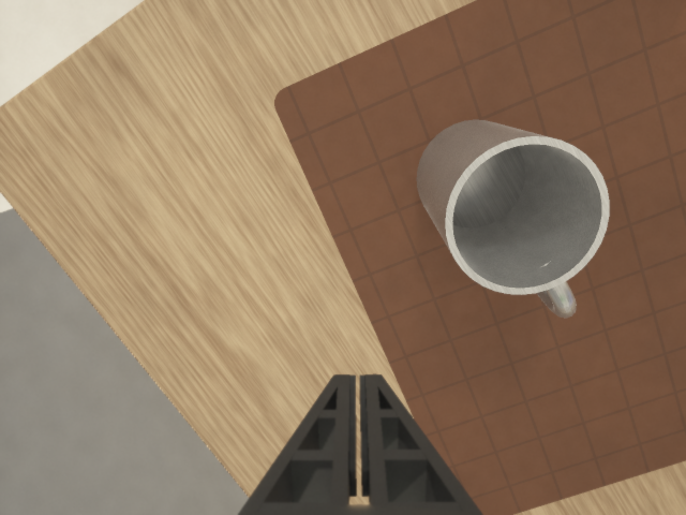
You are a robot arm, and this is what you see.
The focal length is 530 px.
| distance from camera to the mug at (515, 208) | 31 centimetres. |
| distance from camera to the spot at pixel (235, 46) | 29 centimetres. |
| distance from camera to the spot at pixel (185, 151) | 31 centimetres. |
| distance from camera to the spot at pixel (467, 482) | 38 centimetres. |
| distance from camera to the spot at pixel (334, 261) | 33 centimetres. |
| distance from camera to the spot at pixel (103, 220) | 32 centimetres. |
